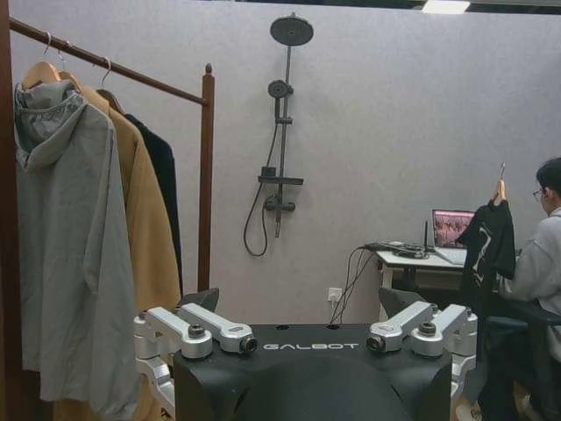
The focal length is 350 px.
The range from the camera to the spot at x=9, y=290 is 733 mm.
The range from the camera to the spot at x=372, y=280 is 2208 mm.
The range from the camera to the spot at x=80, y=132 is 715 mm.
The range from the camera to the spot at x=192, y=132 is 2200 mm.
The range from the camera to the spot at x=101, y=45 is 2171 mm.
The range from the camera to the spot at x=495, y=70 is 2083 mm.
